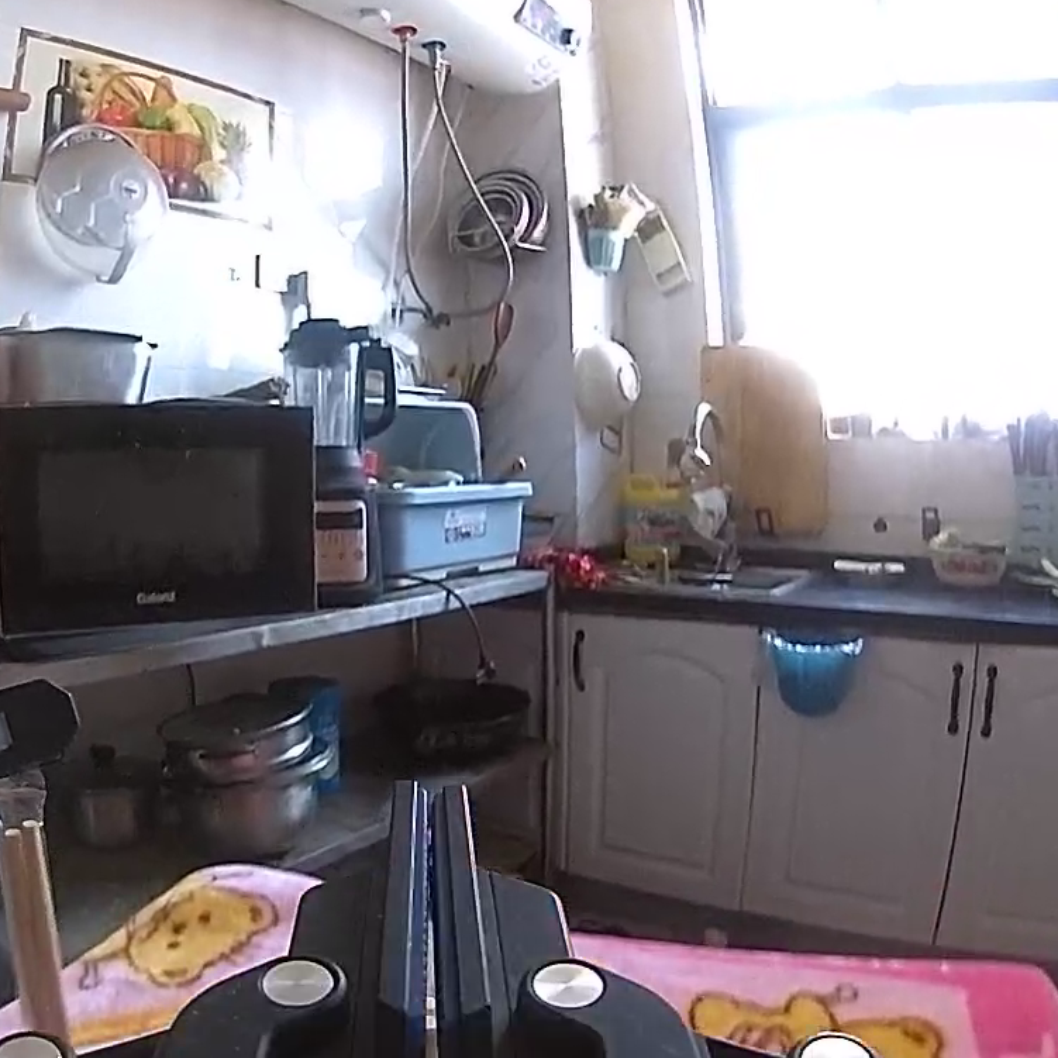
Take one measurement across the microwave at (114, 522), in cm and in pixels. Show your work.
Actual size ≈ 24.9 cm
Edge pixels: (110, 404), (119, 624)
Apparent size = √((119 - 110)² + (624 - 404)²) = 220 px
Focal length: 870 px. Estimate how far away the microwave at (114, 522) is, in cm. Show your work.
Distance = focal length × actual size / apparent size = 870 × 24.9 / 220 = 98.5 cm
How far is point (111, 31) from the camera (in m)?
1.24
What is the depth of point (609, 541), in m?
2.14
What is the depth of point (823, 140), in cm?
187.1
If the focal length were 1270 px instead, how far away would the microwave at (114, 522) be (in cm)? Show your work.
Distance = focal length × actual size / apparent size = 1270 × 24.9 / 220 = 143.7 cm
